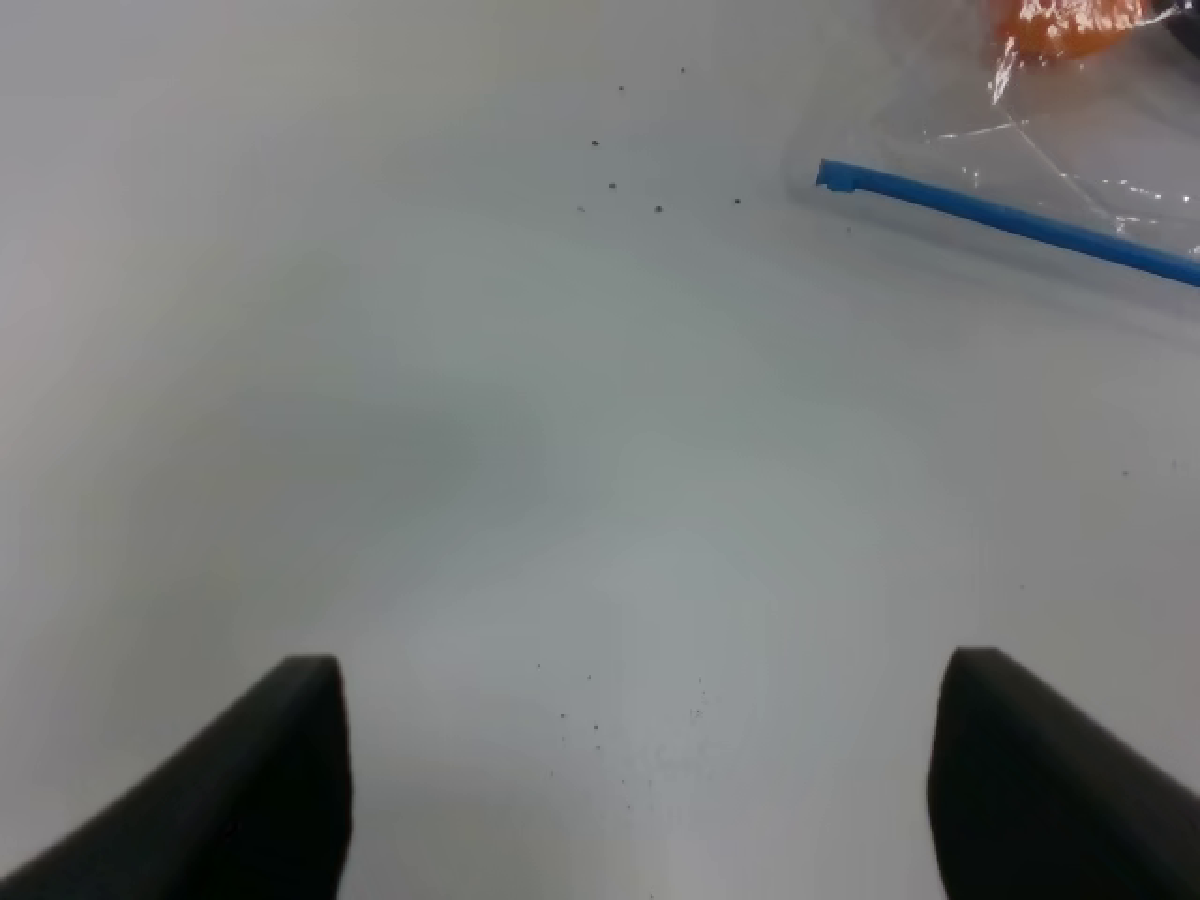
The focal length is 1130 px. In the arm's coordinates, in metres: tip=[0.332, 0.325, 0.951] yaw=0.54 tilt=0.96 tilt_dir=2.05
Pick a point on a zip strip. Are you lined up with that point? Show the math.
Zip strip: at (994, 214)
Where the gripper would land if it went straight down: below the image
Gap right in the image ≈ 0.173 m
Gap up in the image ≈ 0.288 m
Image right, in the arm's axes = (cos(yaw), sin(yaw)) = (cos(0.54), sin(0.54)) = (0.858, 0.514)
Image up, in the arm's axes = (-sin(yaw), cos(yaw)) = (-0.514, 0.858)
Move = gap right · image right + gap up · image up = 0.173 · (0.858, 0.514) + 0.288 · (-0.514, 0.858) = (0.000, 0.336) m
New position = tip + move = (0.332, 0.325) + (0.000, 0.336) = (0.332, 0.661) m
Distance to move = √(0.000² + 0.336²) = 0.336 m
Lined up (within 0.02 m)? 0.336 ≥ 0.02, so no
